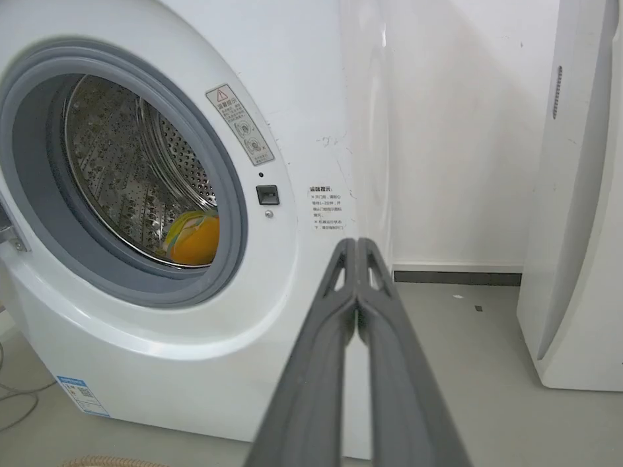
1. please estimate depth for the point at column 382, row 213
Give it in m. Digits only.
0.574
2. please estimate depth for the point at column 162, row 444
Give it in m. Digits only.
0.640
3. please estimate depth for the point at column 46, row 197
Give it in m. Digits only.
0.494
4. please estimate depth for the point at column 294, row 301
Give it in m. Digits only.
0.388
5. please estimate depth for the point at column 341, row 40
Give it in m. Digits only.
0.252
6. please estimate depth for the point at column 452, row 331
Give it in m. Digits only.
0.750
